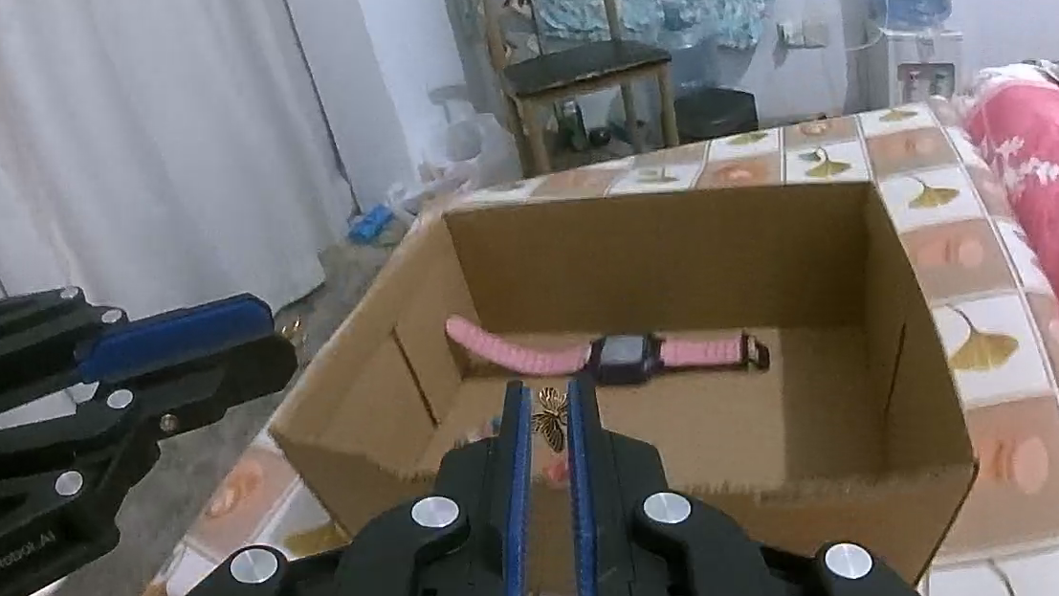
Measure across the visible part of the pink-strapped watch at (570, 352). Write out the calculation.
True span: about 22.3 cm
Edges: (462, 345), (769, 365)
Span in pixels = sqrt((769 - 462)^2 + (365 - 345)^2) = 308 px
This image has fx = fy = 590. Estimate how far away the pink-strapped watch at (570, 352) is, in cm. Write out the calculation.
Depth = focal length * true span / span in pixels = 590 * 22.3 / 308 = 42.7 cm
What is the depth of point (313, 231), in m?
1.806
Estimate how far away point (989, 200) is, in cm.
43.3
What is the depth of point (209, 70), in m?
1.393
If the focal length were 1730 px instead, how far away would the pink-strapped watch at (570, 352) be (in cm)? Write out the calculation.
Depth = focal length * true span / span in pixels = 1730 * 22.3 / 308 = 125.3 cm
